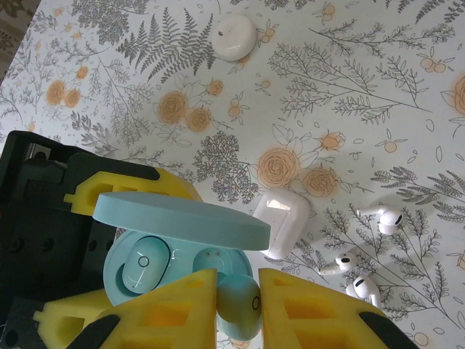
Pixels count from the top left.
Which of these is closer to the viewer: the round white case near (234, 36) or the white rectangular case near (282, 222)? the white rectangular case
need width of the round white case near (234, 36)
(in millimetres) 49 mm
